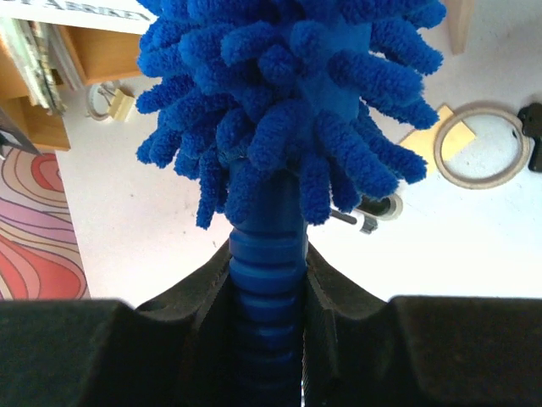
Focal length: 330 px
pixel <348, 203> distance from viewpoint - 4 inches.
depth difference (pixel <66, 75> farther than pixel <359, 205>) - 4 inches.
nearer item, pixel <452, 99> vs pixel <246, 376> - Pixel <246, 376>.
